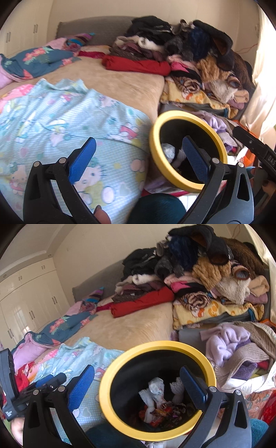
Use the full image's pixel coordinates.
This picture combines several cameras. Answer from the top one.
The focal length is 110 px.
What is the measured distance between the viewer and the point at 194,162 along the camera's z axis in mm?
79

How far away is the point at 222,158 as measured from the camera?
225 millimetres

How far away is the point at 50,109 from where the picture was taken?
25.8 centimetres

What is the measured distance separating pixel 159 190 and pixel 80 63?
41.67 inches

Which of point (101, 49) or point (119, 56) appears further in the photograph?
point (101, 49)

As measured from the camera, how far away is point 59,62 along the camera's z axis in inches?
25.05

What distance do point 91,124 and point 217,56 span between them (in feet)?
2.85

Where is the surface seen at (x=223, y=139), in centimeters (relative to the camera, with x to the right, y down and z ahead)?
(47.0, 16.5, 42.1)

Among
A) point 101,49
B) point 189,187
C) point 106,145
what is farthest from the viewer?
point 101,49

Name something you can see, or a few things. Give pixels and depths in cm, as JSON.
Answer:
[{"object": "white wad", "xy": [168, 150], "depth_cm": 35.3}, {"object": "light blue cartoon-print cloth", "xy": [69, 120], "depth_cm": 26.0}]

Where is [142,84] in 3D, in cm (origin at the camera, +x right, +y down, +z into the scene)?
(2.2, -13.6, 56.6)

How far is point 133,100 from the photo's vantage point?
42.0cm

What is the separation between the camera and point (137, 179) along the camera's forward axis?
0.20 metres

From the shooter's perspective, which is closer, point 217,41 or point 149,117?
point 149,117

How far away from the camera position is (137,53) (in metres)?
0.80

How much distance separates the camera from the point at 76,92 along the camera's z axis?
1.239 feet

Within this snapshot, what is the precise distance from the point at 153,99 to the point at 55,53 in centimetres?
87.0

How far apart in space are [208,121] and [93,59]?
1.14 meters
